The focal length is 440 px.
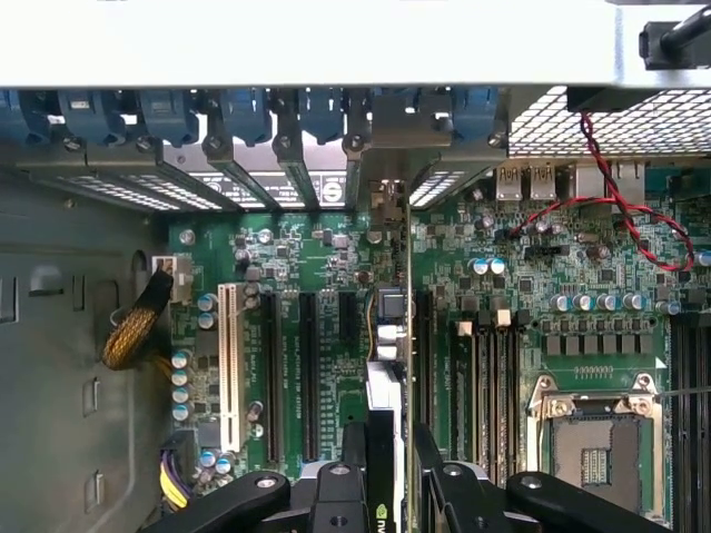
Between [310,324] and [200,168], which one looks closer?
[200,168]

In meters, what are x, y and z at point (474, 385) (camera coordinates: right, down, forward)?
(0.065, 0.065, 0.237)

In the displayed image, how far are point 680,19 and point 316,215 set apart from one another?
0.568 ft

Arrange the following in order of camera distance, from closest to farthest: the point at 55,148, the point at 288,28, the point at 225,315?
the point at 288,28 < the point at 55,148 < the point at 225,315

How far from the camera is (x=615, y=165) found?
0.21m

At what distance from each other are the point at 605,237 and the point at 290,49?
0.22m

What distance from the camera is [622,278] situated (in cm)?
24.1

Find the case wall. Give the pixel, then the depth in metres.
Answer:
(334,46), 0.084 metres

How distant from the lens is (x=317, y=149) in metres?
0.13

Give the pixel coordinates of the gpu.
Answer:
(383, 406)

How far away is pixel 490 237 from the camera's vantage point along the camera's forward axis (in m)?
0.24

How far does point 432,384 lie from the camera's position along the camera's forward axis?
23.5 cm

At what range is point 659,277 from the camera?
241 millimetres

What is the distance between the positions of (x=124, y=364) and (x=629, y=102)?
0.632 feet

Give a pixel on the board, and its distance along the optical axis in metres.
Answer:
(289, 256), 0.237 metres

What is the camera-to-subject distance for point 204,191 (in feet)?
0.59

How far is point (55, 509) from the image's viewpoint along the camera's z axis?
0.495 ft

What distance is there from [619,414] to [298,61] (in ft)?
0.82

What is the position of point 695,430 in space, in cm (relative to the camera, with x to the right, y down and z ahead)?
(18.9, 9.1, 24.0)

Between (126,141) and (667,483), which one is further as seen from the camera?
(667,483)
